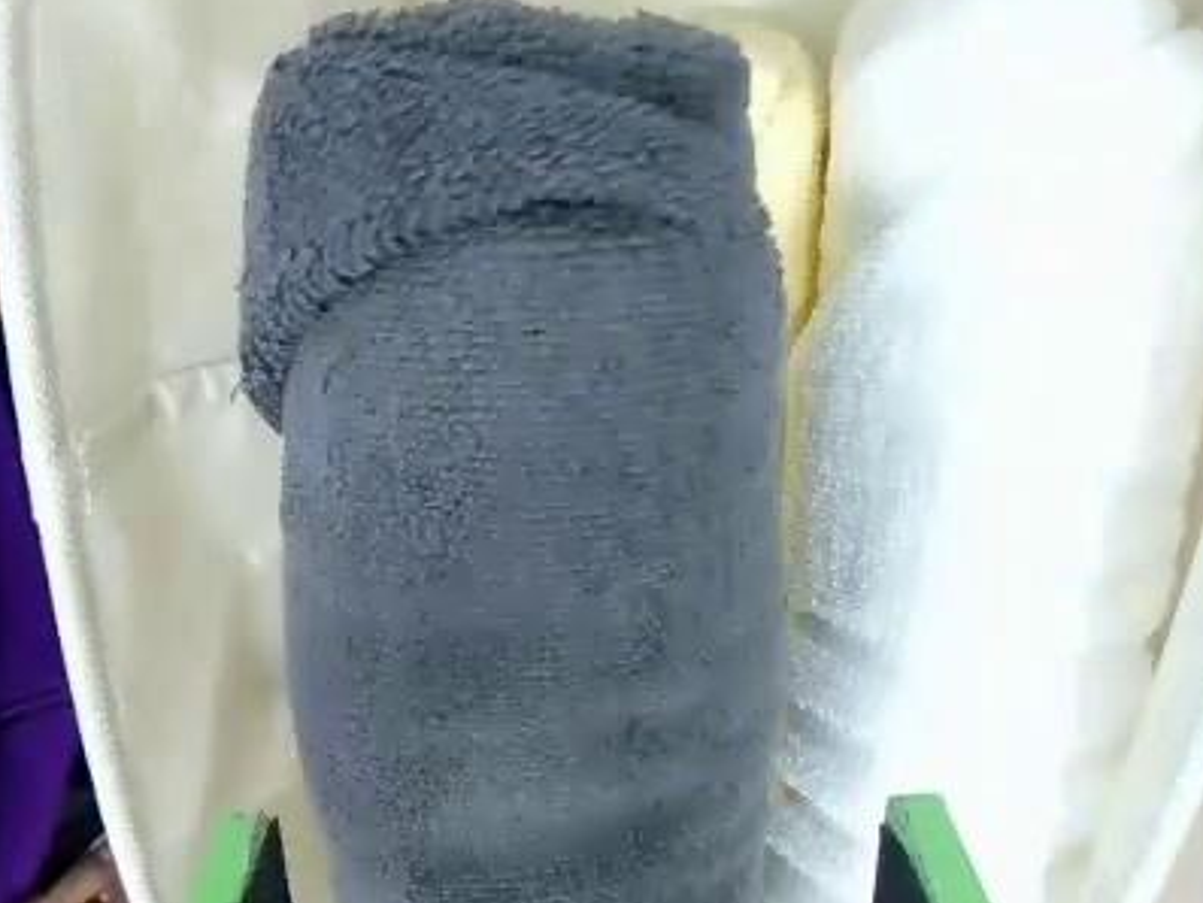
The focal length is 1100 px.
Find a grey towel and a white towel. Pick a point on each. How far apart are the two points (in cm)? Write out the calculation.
Grey towel: pixel (525, 577), depth ≈ 13.5 cm
White towel: pixel (983, 486), depth ≈ 16.7 cm
Difference in the image plane ≈ 7.3 cm
Depth difference = 16.7 − 13.5 = 3.2 cm
Total distance = √(difference in the image plane² + depth difference²) = √(7.3² + 3.2²) = 8.0 cm
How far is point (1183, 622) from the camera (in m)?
0.151
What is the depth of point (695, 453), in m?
0.135
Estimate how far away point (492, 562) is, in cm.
13.5
